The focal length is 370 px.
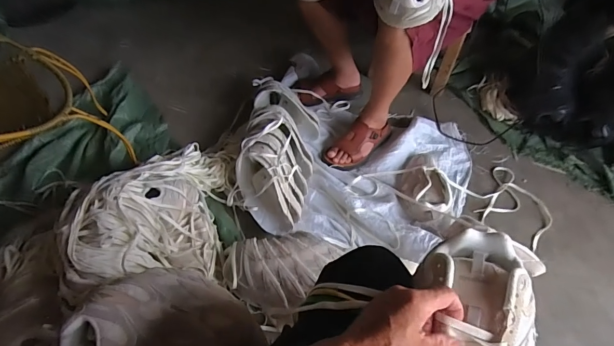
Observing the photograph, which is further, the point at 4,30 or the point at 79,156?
the point at 4,30

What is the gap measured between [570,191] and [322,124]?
85.3cm

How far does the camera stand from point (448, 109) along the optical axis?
1485 millimetres

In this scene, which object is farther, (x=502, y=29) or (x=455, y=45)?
(x=502, y=29)

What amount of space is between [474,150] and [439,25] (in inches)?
21.63

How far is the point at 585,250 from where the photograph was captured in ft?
3.839

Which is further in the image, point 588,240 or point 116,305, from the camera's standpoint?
point 588,240

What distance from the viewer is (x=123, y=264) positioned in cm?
72.7

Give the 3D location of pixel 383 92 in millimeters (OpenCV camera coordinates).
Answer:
(233, -245, 1148)

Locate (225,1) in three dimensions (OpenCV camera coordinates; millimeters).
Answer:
(-428, -895, 1946)

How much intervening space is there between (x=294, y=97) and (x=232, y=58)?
532mm

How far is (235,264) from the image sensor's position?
2.875 feet

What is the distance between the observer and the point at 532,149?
4.483 ft

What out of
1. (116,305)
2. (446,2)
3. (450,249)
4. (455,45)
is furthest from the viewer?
(455,45)

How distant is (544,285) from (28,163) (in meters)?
1.913

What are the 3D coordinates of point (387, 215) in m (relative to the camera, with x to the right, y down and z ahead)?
(0.235, 0.125, 1.097)

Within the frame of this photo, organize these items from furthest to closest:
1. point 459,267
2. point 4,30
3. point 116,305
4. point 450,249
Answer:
point 4,30 > point 116,305 > point 450,249 > point 459,267

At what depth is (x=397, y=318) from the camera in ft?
1.057

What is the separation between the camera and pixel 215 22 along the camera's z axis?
77.03 inches

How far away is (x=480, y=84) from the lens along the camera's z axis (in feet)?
4.966

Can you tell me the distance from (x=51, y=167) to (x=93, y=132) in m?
0.227

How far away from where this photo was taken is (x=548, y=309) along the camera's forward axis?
39.39 inches

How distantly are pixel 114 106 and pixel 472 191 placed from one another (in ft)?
4.638
